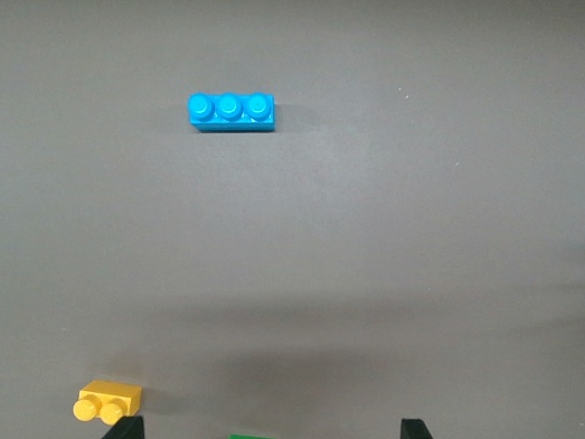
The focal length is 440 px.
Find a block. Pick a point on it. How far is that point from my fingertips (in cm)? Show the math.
Where the fingertips would meet: at (274, 427), depth ≈ 16.4 cm
Block: at (227, 112), depth ≈ 47.0 cm
Ahead = object depth - fingertip depth = 47.0 - 16.4 = 30.6 cm
Right of the fingertips ≈ -7.1 cm
Down from the fingertips ≈ -22.6 cm
Total distance = √(ahead² + right² + down²) = √(30.6² + (-7.1)² + (-22.6)²) = 38.7 cm
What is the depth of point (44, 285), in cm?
54.3
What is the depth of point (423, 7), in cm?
51.0
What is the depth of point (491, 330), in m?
0.554
